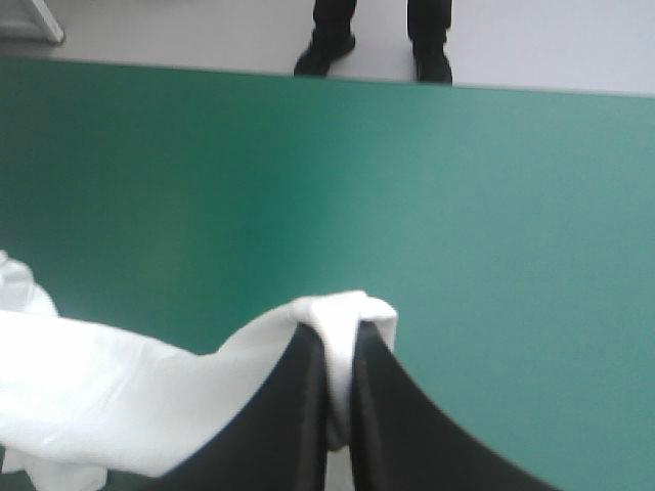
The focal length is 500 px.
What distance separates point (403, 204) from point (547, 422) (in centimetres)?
27.1

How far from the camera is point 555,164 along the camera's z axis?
0.61m

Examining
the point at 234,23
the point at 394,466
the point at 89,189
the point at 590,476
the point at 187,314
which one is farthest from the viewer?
the point at 234,23

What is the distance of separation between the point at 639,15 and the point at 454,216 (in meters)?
1.25

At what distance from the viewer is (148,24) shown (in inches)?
74.95

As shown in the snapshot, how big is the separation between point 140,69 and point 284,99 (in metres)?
0.24

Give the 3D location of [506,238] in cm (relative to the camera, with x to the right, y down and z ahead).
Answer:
(20.1, 1.9, 56.8)

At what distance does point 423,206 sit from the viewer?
601 millimetres

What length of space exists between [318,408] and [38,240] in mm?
651

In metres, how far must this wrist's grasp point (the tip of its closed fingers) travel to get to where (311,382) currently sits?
0.03

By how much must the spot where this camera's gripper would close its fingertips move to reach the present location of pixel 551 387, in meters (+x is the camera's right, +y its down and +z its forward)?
(0.211, 0.124, 0.360)

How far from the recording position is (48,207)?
2.160 ft

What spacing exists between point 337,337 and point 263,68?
5.619 ft

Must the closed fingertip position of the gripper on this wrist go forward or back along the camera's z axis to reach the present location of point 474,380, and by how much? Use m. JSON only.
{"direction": "forward", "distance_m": 0.371}

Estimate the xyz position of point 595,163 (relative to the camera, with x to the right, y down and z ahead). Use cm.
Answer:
(31.8, -6.9, 60.3)

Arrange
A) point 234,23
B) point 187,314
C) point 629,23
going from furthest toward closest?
point 234,23, point 629,23, point 187,314

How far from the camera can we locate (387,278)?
1.829 ft

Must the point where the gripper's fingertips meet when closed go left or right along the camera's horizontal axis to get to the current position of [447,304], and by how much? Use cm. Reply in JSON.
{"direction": "right", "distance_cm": 12.7}

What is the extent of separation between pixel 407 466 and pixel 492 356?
0.48 m

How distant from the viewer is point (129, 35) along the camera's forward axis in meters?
1.88

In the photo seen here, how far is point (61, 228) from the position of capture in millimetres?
638

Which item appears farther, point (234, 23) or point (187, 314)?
point (234, 23)

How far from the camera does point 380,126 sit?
2.191ft

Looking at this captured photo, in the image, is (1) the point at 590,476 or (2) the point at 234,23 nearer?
(1) the point at 590,476

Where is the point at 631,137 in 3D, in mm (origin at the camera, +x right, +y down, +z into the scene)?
(368, -101, 614)

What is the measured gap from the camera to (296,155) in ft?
2.16

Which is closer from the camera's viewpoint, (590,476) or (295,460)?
(295,460)
